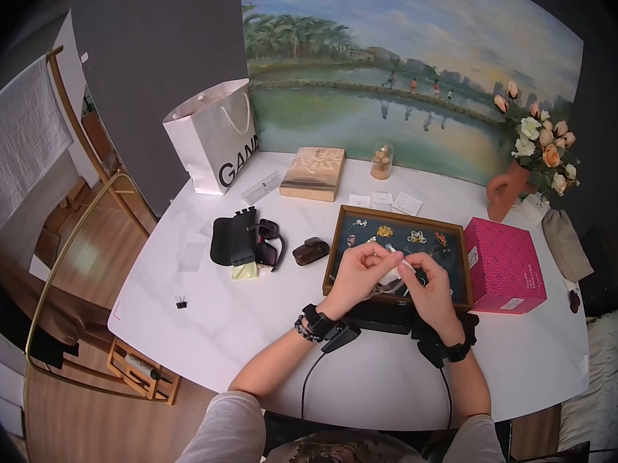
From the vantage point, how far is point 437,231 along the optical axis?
597 mm

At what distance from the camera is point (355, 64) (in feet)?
1.954

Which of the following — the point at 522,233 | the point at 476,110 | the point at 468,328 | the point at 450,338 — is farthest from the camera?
the point at 476,110

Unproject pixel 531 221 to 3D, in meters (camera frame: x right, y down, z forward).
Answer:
(0.872, -0.054, 0.624)

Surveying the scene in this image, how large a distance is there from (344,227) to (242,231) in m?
0.278

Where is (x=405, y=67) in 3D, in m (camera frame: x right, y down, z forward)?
(0.288, -0.508, 0.555)

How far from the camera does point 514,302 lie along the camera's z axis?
39.0 centimetres

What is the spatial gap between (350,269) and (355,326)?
99mm

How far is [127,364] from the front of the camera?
2.844ft

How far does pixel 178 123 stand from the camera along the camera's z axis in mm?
577

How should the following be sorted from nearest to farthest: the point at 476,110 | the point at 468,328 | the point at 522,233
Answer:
the point at 468,328 < the point at 522,233 < the point at 476,110

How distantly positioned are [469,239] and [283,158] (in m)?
0.695

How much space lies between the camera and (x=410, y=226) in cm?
61.6

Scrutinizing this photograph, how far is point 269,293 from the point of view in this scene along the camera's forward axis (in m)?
0.538

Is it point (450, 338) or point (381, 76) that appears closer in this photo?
point (450, 338)

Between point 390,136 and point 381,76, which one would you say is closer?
point 381,76

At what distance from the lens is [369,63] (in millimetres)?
581

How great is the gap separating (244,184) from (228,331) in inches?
19.41

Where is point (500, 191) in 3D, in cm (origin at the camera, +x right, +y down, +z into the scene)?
(63.5, -14.4, 59.2)

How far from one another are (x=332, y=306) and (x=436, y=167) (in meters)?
0.714

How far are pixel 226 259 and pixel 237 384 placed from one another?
32.7cm

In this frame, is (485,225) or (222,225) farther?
(222,225)

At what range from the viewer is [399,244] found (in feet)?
1.907
